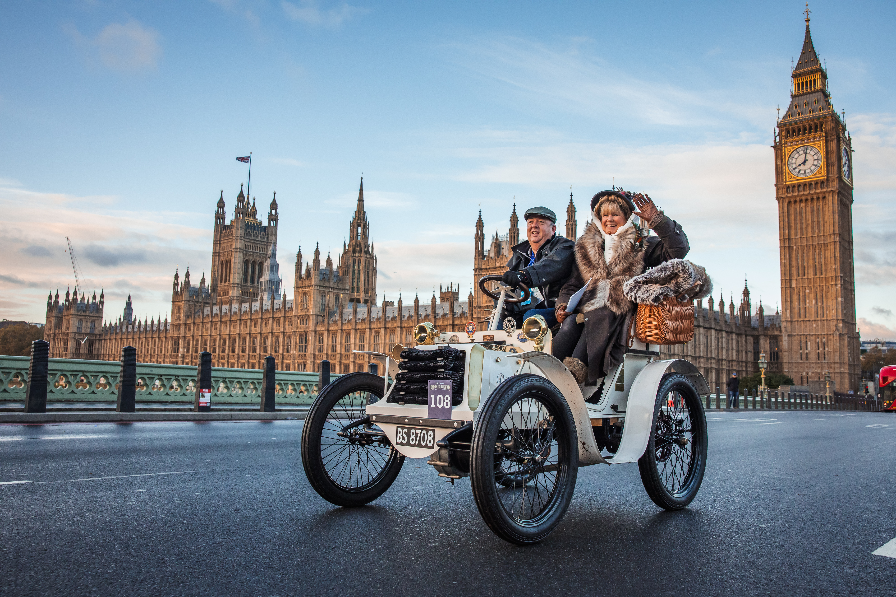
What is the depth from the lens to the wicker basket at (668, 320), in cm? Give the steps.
Edge pixels: (635, 320), (693, 320)
True size across the view ≈ 34.9 cm
Apparent size = 693 - 635 = 58 px
Focal length ≈ 640 px
Distance = focal length · true size / apparent size = 640 · 34.9 / 58 = 385.1 cm
